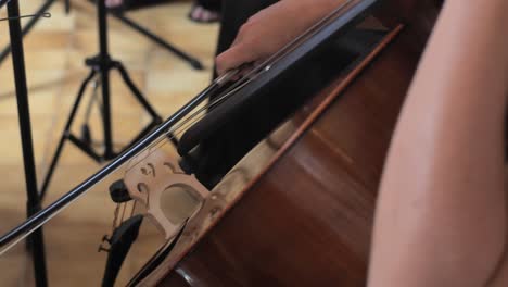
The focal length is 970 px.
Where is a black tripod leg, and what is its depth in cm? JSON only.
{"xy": [65, 134], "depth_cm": 239.0}
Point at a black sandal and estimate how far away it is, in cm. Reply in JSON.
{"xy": [202, 20], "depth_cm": 308.4}
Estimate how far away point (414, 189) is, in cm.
147.4
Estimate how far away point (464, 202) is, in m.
1.463
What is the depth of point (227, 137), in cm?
167.4
